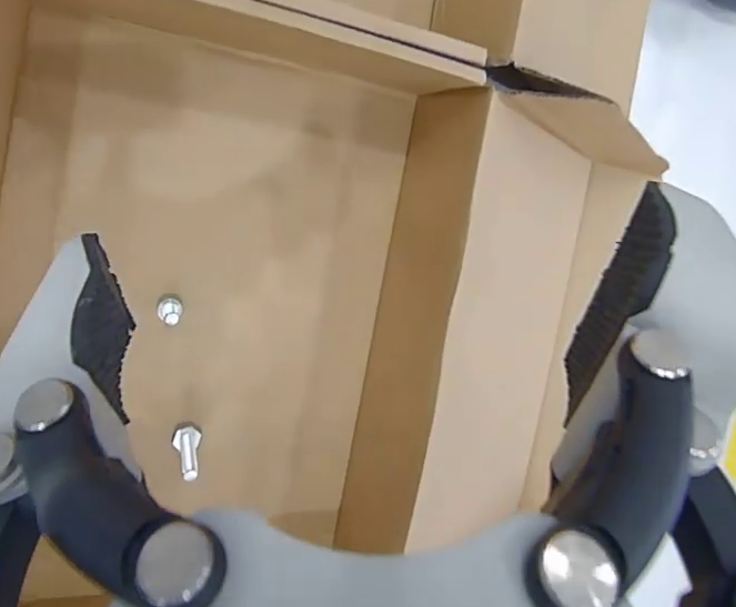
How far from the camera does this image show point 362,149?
302 millimetres

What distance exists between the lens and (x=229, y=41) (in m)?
0.249

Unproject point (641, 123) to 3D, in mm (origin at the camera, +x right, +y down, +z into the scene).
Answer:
(691, -452, 1286)

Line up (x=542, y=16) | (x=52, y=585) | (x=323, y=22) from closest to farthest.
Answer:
(x=323, y=22) → (x=542, y=16) → (x=52, y=585)

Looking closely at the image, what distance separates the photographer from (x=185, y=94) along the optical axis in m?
0.259

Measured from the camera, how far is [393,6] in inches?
11.18

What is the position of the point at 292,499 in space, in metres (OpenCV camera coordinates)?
(-0.048, 0.116, 0.350)

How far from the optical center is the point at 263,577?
0.063m

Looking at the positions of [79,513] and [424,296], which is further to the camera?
[424,296]

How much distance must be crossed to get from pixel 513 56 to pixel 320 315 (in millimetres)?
180

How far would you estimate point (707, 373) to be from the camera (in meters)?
0.083

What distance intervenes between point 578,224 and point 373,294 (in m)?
0.204

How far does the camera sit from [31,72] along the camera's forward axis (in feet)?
0.763

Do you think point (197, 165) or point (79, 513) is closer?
point (79, 513)

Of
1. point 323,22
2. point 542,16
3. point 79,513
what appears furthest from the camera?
point 542,16

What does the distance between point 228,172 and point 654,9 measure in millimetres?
1383

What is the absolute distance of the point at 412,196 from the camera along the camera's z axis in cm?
30.9

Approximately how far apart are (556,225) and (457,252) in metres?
0.139

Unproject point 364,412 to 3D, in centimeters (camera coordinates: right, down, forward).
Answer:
(-0.5, 6.5, 34.4)

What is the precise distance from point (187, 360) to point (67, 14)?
18.0 cm

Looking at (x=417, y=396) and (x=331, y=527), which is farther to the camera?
(x=331, y=527)

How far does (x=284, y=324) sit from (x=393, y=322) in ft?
0.205

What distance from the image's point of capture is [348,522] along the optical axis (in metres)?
0.356
